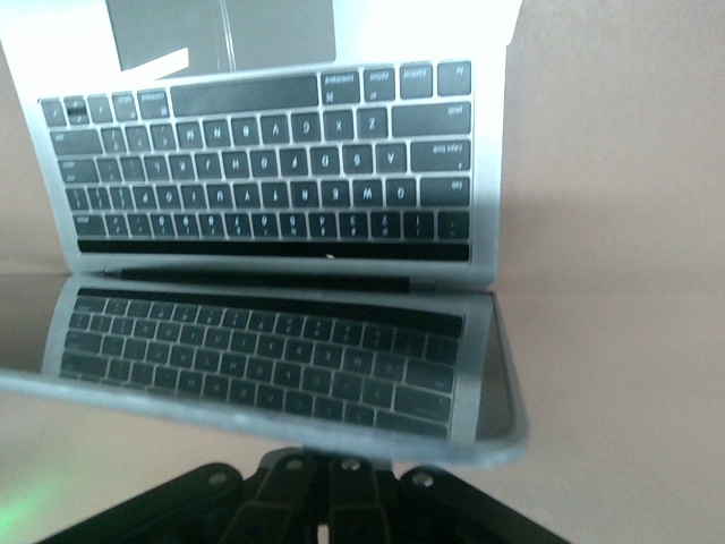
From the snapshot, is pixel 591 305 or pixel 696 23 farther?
pixel 591 305

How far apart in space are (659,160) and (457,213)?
0.326 ft

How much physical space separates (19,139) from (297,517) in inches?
13.39

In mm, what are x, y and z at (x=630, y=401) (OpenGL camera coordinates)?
(155, -75, -254)

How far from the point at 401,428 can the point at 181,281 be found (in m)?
0.21

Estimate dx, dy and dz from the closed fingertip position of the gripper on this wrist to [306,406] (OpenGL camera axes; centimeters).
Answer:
(-1.2, 0.7, -0.9)

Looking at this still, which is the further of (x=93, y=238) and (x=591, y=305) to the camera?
(x=93, y=238)

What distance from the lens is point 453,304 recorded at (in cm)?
24.0

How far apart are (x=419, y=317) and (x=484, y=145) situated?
9.3 centimetres

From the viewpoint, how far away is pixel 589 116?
21.2 cm

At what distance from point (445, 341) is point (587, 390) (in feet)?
0.38

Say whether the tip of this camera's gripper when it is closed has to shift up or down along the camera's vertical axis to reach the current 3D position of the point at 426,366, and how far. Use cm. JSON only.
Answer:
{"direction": "up", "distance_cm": 2.0}

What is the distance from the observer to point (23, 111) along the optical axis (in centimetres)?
29.3

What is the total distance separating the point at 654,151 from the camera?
0.689ft

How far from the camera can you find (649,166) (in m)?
0.21

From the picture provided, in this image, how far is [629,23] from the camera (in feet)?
0.64

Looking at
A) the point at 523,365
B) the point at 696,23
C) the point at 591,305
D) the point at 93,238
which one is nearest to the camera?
the point at 696,23

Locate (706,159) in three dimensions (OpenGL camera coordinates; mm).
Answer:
(162, 54, -206)

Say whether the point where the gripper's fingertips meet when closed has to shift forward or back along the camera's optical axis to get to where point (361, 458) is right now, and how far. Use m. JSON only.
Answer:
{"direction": "back", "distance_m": 0.043}

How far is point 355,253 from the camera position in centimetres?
25.8

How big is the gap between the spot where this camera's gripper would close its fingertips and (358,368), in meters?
0.03

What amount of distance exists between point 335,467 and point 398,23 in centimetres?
20.0

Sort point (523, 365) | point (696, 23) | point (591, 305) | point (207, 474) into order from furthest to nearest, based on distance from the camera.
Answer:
point (523, 365) > point (591, 305) > point (696, 23) > point (207, 474)

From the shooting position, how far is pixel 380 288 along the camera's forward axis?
0.26 metres

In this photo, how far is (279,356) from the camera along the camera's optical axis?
20.4 cm

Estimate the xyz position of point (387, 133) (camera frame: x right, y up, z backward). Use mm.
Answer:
(12, 74, -231)

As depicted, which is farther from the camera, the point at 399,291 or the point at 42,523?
the point at 42,523
